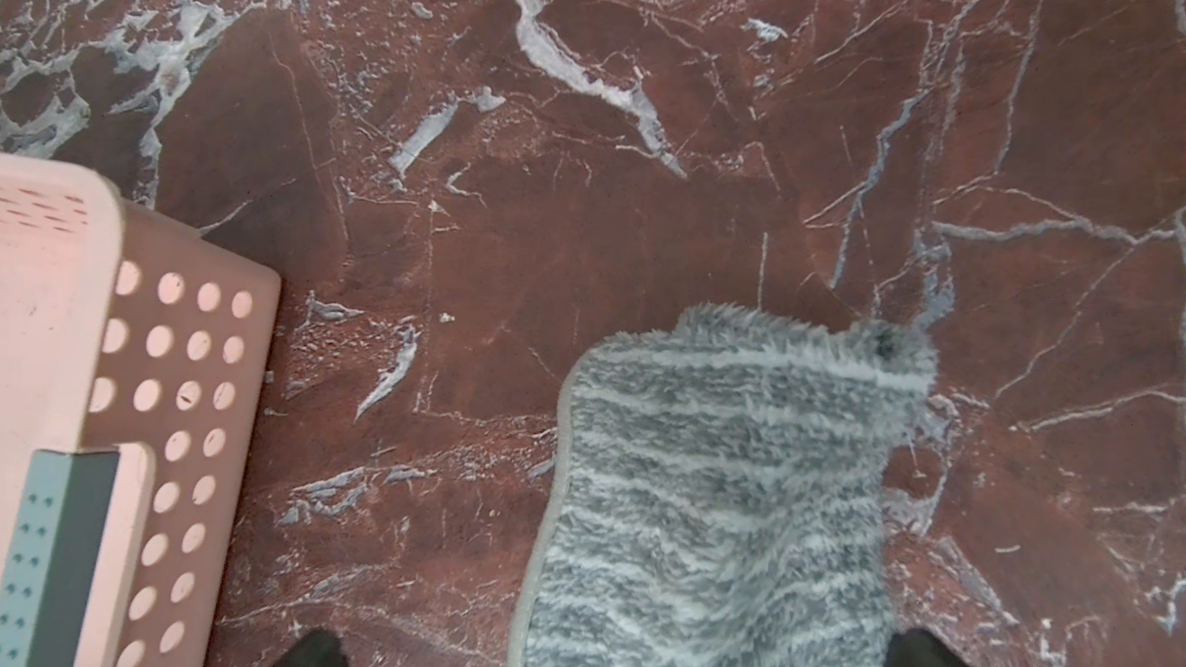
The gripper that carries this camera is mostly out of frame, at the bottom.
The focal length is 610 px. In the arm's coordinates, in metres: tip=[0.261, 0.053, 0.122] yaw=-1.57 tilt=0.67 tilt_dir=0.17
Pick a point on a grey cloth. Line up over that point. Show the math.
Grey cloth: pixel (719, 533)
Going straight down, the gripper lands at: (653, 563)
Offset right in the image: about 0.019 m
Offset up in the image: about 0.011 m
Image right, in the arm's axes = (cos(yaw), sin(yaw)) = (cos(-1.57), sin(-1.57)) = (0.001, -1.000)
Image up, in the arm's axes = (-sin(yaw), cos(yaw)) = (1.000, 0.001)
Move = offset right * image right + offset up * image up = 0.019 * (0.001, -1.000) + 0.011 * (1.000, 0.001) = (0.011, -0.019) m
Target = tip + move = (0.261, 0.053) + (0.011, -0.019) = (0.272, 0.034) m
Length of the move = sqrt(0.011^2 + (-0.019)^2) = 0.022 m
Already lined up (within 0.02 m)? 0.022 >= 0.02, so no
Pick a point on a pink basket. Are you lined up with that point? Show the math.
Pink basket: pixel (176, 437)
Going straight down, the gripper lands at: (653, 563)
Offset right in the image: about -0.144 m
Offset up in the image: about 0.032 m
Image right, in the arm's axes = (cos(yaw), sin(yaw)) = (cos(-1.57), sin(-1.57)) = (0.001, -1.000)
Image up, in the arm's axes = (-sin(yaw), cos(yaw)) = (1.000, 0.001)
Move = offset right * image right + offset up * image up = -0.144 * (0.001, -1.000) + 0.032 * (1.000, 0.001) = (0.032, 0.144) m
Target = tip + move = (0.261, 0.053) + (0.032, 0.144) = (0.293, 0.197) m
Length of the move = sqrt(0.032^2 + 0.144^2) = 0.148 m
Lined up (within 0.02 m)? 0.148 >= 0.02, so no
